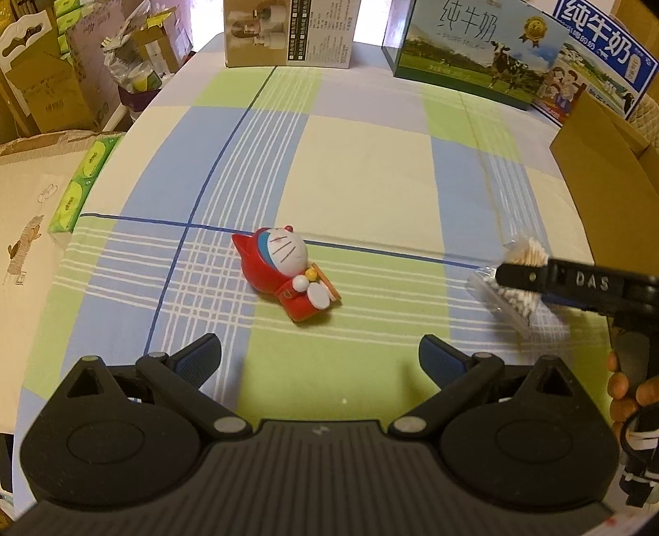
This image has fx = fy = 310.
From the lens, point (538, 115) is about 0.44 m away.
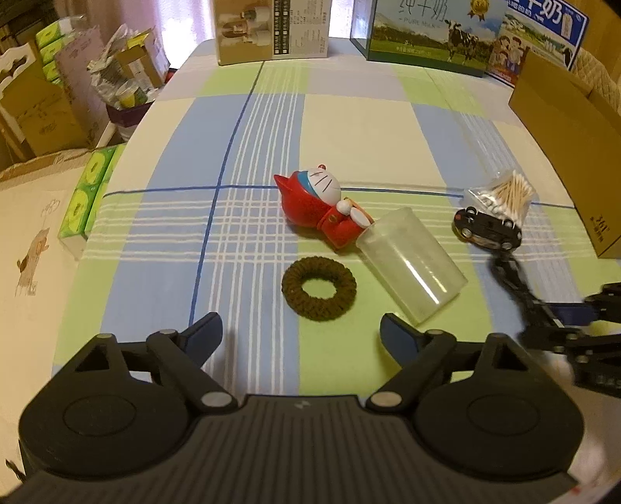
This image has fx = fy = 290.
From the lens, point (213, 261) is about 0.21 m away.
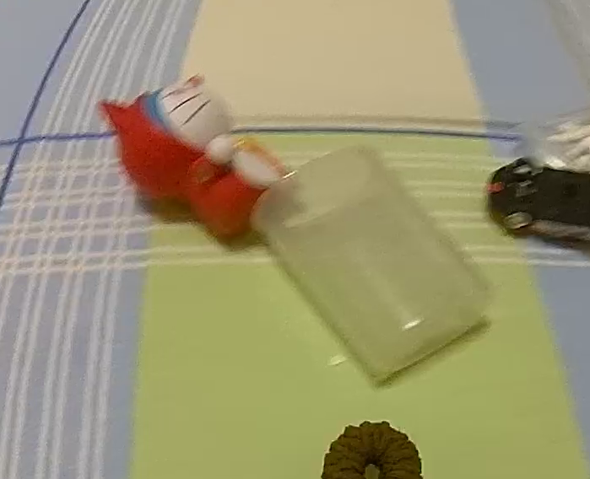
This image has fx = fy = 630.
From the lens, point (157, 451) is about 0.19 m away.
